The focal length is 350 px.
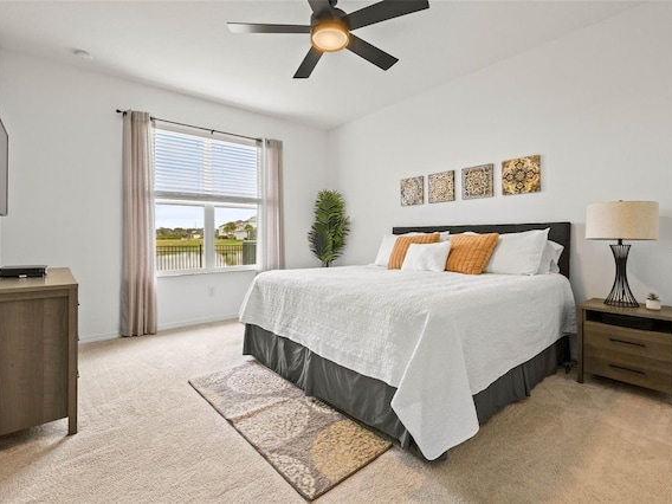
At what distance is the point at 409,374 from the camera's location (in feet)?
5.25

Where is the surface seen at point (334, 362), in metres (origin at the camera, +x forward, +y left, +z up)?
(2.18, 0.01, -0.69)

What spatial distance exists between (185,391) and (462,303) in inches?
78.5

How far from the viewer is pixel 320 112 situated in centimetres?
488

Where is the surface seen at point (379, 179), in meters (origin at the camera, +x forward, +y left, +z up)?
(4.84, -0.60, 1.01)

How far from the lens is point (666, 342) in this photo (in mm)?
2196

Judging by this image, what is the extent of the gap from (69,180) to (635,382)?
5.15 meters

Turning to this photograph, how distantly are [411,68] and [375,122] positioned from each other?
4.31 feet

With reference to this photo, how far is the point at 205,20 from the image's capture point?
277cm

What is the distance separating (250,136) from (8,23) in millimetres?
2488

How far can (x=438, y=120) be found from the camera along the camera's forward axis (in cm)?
406

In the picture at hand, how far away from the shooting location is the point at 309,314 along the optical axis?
240cm

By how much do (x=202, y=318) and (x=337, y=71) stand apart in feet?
11.0

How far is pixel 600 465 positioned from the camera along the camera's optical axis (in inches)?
64.3

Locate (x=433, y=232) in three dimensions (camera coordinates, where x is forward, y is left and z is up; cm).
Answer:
(399, -112, 22)

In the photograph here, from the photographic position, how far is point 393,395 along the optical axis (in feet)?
5.91

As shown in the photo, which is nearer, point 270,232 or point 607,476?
point 607,476

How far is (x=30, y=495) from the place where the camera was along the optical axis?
58.0 inches

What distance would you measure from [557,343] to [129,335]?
420cm

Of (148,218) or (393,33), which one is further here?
(148,218)

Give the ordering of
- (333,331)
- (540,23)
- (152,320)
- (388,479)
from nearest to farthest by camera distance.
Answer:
(388,479), (333,331), (540,23), (152,320)

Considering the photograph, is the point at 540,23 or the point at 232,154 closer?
the point at 540,23

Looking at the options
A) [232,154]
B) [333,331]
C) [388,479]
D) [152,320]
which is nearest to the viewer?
[388,479]
